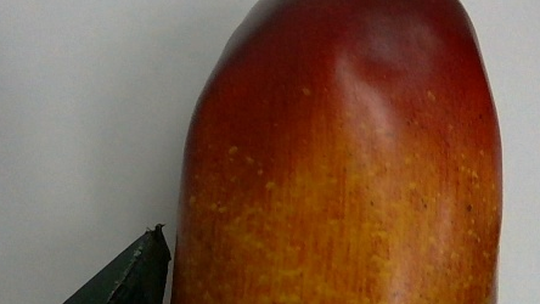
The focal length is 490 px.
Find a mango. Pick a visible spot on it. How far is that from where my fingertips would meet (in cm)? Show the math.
Where the fingertips would meet: at (361, 235), depth ~ 10.0 cm
Mango: at (343, 210), depth ~ 6.8 cm
Forward = object depth - fingertip depth = 6.8 - 10.0 = -3.2 cm
Right of the fingertips ~ -0.5 cm
Down from the fingertips ~ -1.1 cm
Straight-line distance = sqrt(forward**2 + right**2 + down**2) = sqrt((-3.2)**2 + (-0.5)**2 + (-1.1)**2) = 3.4 cm
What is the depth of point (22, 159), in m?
0.114
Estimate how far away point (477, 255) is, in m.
0.076
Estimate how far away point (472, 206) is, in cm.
7.6
